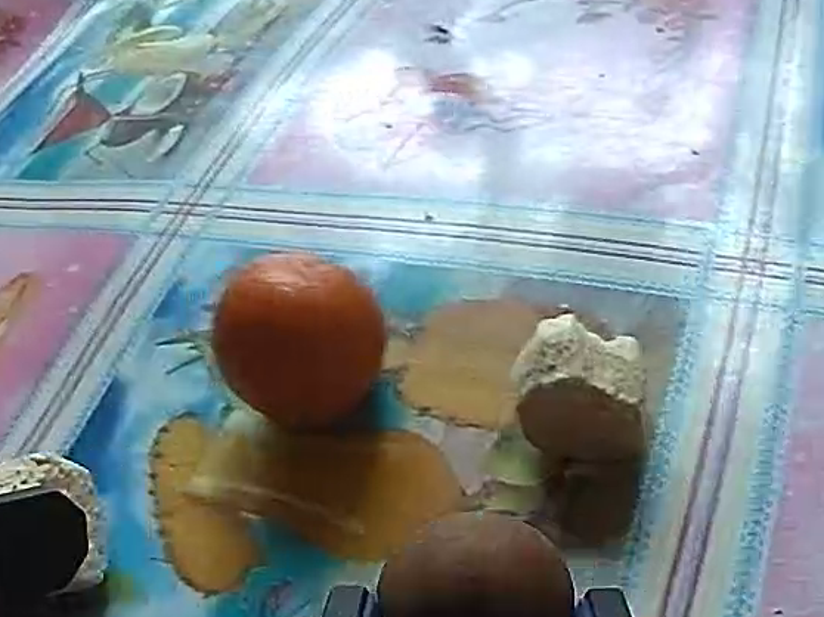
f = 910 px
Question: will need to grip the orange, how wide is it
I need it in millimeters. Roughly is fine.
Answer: 34

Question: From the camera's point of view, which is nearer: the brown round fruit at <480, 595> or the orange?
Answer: brown round fruit

